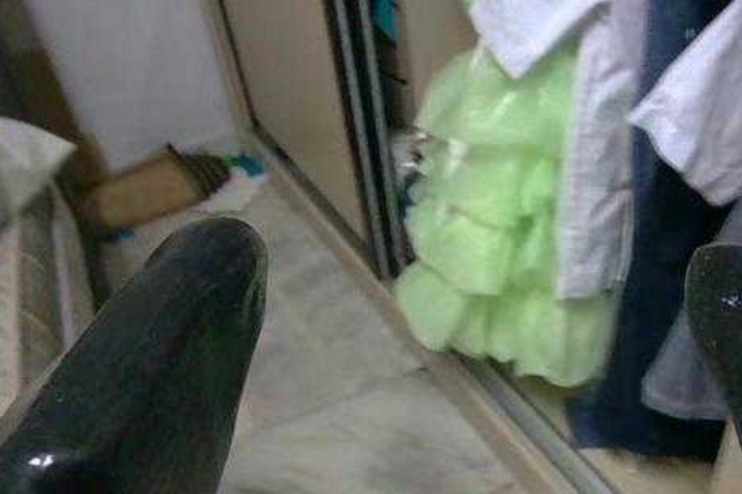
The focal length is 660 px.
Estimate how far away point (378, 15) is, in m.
1.100
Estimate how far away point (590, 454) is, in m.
0.892
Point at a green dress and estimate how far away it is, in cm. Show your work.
Location: (504, 238)
Opposite edges: (485, 47), (513, 368)
Span in the image = sqrt((513 - 485)**2 + (368 - 47)**2) = 322 px
Physical span ~ 39.1 cm
Distance = focal length * physical span / span in the image = 660 * 39.1 / 322 = 80.1 cm
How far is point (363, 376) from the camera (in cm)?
114.2
